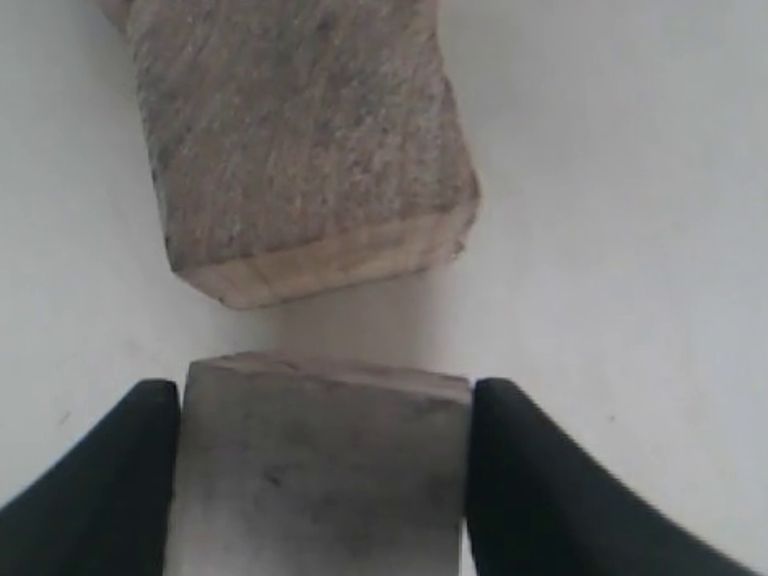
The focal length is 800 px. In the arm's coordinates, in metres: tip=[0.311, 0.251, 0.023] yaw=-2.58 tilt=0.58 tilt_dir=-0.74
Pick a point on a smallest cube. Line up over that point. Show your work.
Smallest cube: pixel (319, 516)
Going straight down, the gripper lands at: (315, 428)
Gap right in the image ≈ 0.002 m
Gap up in the image ≈ -0.010 m
Image right, in the arm's axes = (cos(yaw), sin(yaw)) = (cos(-2.58), sin(-2.58)) = (-0.846, -0.533)
Image up, in the arm's axes = (-sin(yaw), cos(yaw)) = (0.533, -0.846)
Move = gap right × image right + gap up × image up = 0.002 × (-0.846, -0.533) + (-0.010) × (0.533, -0.846) = (-0.007, 0.007) m
Goal = tip + move = (0.311, 0.251) + (-0.007, 0.007) = (0.304, 0.258) m
Distance to move = √((-0.007)² + 0.007²) = 0.010 m
Already lined up (within 0.02 m)? 0.010 < 0.02, so yes
